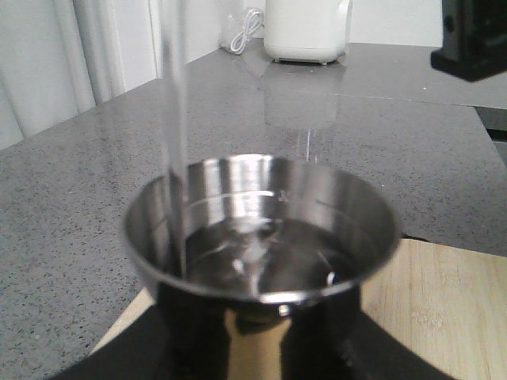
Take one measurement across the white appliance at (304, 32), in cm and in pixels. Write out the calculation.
True span ≈ 20.9 cm
Edges: (264, 32), (348, 32)
Span in pixels = 348 − 264 = 84 px
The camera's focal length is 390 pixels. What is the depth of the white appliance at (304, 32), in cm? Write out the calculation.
Depth = focal length × true span ÷ span in pixels = 390 × 20.9 ÷ 84 = 97.0 cm
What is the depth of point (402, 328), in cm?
24.7
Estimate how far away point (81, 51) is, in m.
0.637
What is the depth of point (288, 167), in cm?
13.5
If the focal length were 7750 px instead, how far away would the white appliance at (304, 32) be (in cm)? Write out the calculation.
Depth = focal length × true span ÷ span in pixels = 7750 × 20.9 ÷ 84 = 1928.3 cm
